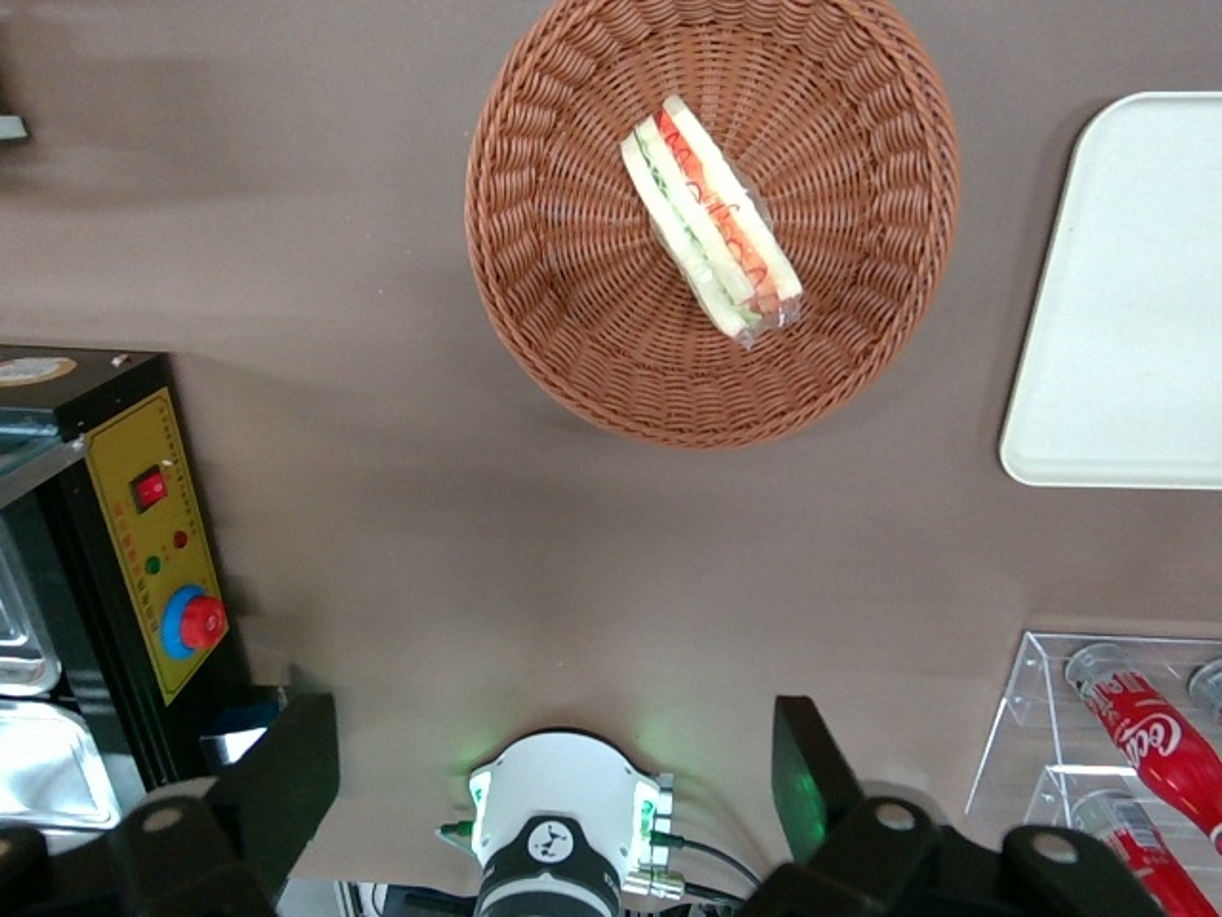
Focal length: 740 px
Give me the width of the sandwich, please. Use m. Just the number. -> 0.052
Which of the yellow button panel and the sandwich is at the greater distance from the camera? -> yellow button panel
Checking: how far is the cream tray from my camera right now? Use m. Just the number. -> 0.500
